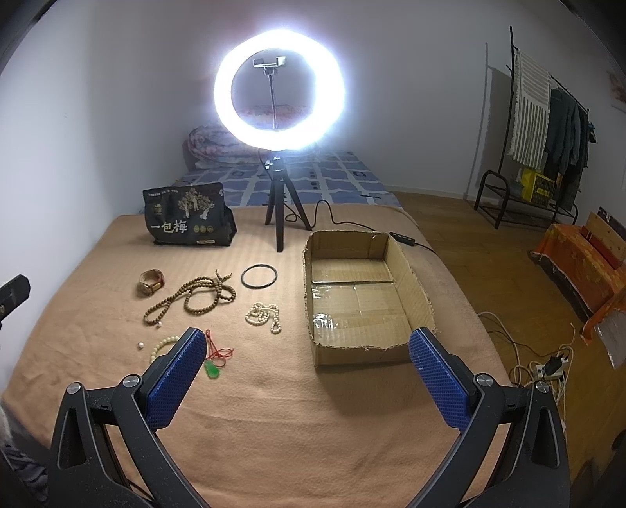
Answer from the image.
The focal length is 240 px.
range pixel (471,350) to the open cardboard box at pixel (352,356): 0.224 m
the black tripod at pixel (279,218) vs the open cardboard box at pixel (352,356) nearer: the open cardboard box
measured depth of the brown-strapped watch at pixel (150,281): 0.426 m
